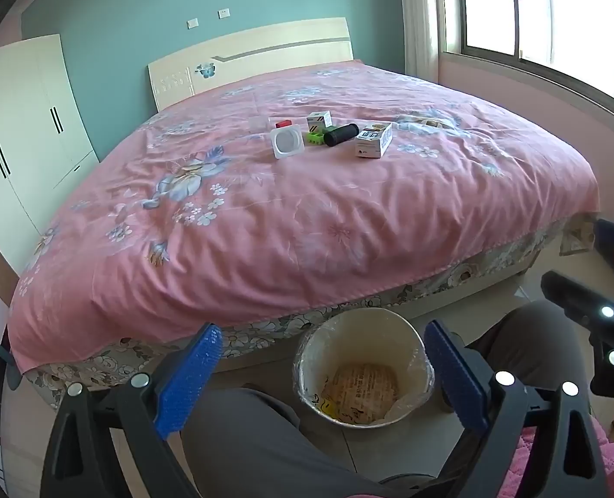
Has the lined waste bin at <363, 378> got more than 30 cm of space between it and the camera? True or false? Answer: true
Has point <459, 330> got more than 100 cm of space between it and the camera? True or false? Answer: false
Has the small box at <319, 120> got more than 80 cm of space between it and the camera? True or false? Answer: false
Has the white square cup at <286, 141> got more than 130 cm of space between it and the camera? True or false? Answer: false
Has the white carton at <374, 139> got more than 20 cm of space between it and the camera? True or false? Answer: true
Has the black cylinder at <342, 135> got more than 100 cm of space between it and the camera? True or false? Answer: false
